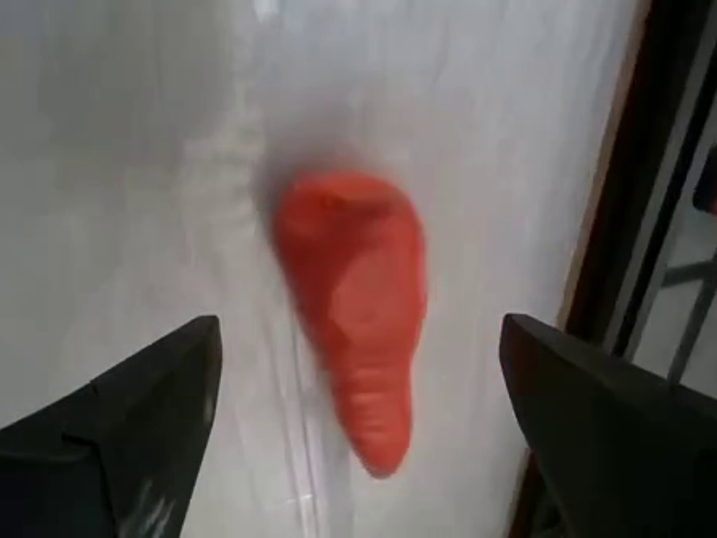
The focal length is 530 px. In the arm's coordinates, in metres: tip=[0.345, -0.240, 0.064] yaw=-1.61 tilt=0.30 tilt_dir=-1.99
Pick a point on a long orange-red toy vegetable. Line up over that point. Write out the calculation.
Long orange-red toy vegetable: pixel (347, 224)
Spot straight below the gripper: (322, 277)
Gap right in the picture ≈ 0.008 m
Gap up in the picture ≈ 0.012 m
Picture right, in the arm's axes = (cos(yaw), sin(yaw)) = (cos(-1.61), sin(-1.61)) = (-0.039, -0.999)
Picture up, in the arm's axes = (-sin(yaw), cos(yaw)) = (0.999, -0.039)
Move = gap right × picture right + gap up × picture up = 0.008 × (-0.039, -0.999) + 0.012 × (0.999, -0.039) = (0.012, -0.008) m
New position = tip + move = (0.345, -0.240) + (0.012, -0.008) = (0.357, -0.248) m
Distance to move = √(0.012² + (-0.008)²) = 0.014 m
Lined up before the move (within 0.02 m)? 0.014 < 0.02, so yes
